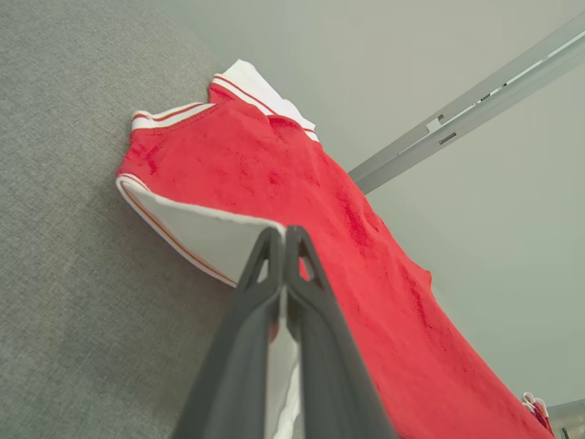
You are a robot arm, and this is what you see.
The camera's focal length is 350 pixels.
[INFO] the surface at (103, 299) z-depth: 17 centimetres
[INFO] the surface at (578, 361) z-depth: 107 centimetres
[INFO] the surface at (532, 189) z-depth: 76 centimetres
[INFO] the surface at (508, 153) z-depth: 73 centimetres
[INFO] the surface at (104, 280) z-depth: 17 centimetres
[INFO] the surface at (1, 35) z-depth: 19 centimetres
